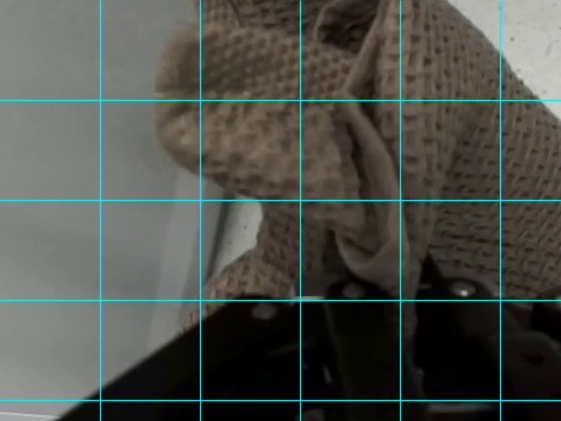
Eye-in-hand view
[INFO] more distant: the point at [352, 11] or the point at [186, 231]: the point at [186, 231]
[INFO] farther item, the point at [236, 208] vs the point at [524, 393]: the point at [236, 208]
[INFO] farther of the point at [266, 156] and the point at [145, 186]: the point at [145, 186]
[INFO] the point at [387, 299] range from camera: 12.2 centimeters
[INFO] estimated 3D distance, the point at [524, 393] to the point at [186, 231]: 22.2 centimeters
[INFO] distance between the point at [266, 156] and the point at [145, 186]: 16.3 centimeters
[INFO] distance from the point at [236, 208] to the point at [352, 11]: 16.5 centimeters
